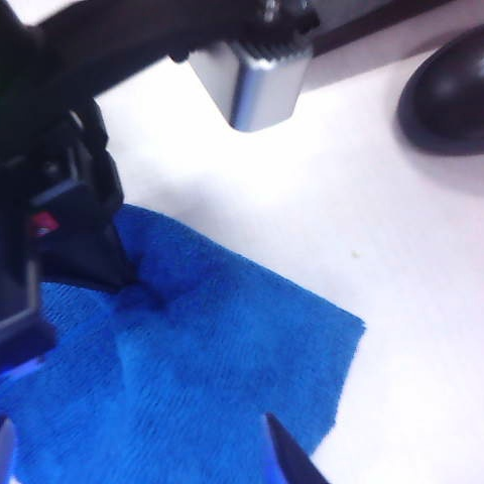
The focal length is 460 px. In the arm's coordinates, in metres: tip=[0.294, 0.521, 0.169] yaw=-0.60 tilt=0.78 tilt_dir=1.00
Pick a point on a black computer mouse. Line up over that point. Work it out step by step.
Black computer mouse: pixel (456, 92)
Where the gripper would land: (166, 382)
Gap right in the image: about 0.129 m
Gap up in the image: about 0.131 m
Image right, in the arm's axes = (cos(yaw), sin(yaw)) = (cos(-0.60), sin(-0.60)) = (0.825, -0.565)
Image up, in the arm's axes = (-sin(yaw), cos(yaw)) = (0.565, 0.825)
Move = gap right * image right + gap up * image up = 0.129 * (0.825, -0.565) + 0.131 * (0.565, 0.825) = (0.180, 0.035) m
New position = tip + move = (0.294, 0.521) + (0.180, 0.035) = (0.474, 0.556) m
Length of the move = sqrt(0.180^2 + 0.035^2) = 0.183 m
Already lined up (within 0.02 m)? 0.183 >= 0.02, so no
